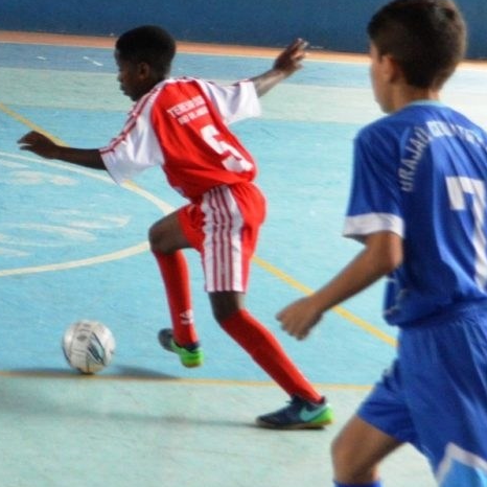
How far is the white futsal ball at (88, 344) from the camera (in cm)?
600.0
